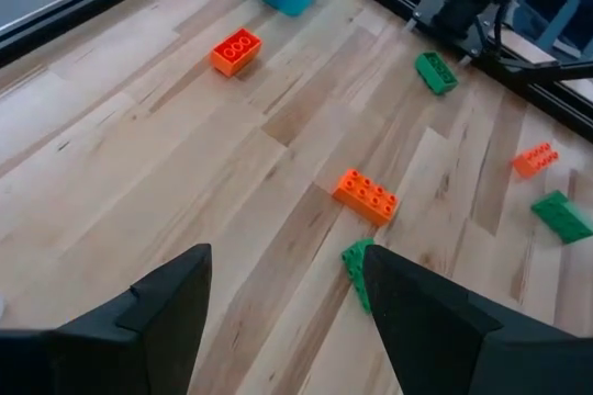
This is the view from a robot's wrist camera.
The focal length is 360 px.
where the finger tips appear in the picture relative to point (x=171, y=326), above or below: Above.
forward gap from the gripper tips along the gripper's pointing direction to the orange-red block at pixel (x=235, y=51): 35.1 centimetres.
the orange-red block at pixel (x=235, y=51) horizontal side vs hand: Left.
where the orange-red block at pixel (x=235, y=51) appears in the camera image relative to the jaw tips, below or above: Above.
